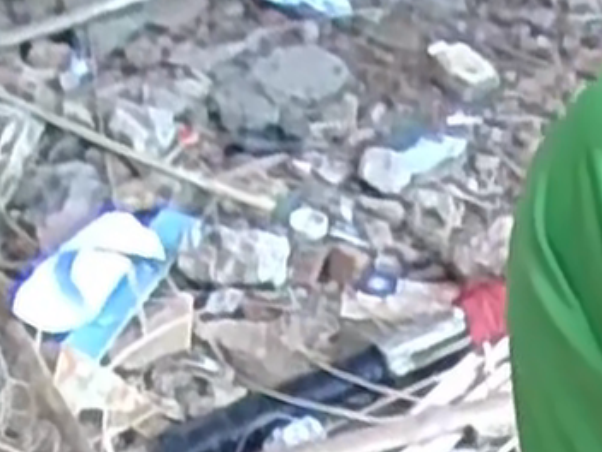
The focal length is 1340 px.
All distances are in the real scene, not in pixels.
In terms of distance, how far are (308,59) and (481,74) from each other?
0.587 ft

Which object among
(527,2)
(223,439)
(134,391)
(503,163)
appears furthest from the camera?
(527,2)

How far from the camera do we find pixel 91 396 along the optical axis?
1.03 meters

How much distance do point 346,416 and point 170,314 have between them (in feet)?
0.66

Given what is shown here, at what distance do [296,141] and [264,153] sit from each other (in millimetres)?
34

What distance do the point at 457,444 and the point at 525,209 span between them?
1.367 ft

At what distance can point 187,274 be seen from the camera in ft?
3.61

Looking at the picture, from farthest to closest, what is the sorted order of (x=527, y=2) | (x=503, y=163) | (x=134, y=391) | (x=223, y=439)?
(x=527, y=2) > (x=503, y=163) > (x=134, y=391) > (x=223, y=439)

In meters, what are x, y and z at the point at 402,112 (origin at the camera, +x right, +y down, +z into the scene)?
(0.100, -0.111, 1.316)

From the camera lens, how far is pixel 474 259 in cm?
105.3

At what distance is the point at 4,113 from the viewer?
1.32m

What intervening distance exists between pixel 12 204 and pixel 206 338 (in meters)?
0.28

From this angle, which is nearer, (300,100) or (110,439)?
(110,439)

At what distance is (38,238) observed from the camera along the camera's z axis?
3.879 ft

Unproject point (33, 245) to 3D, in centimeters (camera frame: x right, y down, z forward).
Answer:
(-23.1, 1.7, 117.4)

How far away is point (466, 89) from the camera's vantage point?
1.33m

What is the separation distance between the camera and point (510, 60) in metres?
1.36

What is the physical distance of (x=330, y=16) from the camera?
152.2 centimetres

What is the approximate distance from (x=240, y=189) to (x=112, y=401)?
0.27 m

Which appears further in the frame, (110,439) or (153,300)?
(153,300)

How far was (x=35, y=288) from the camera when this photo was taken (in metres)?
1.07

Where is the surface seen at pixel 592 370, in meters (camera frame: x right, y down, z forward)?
(0.105, 0.052, 0.480)

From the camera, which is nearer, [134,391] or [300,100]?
[134,391]
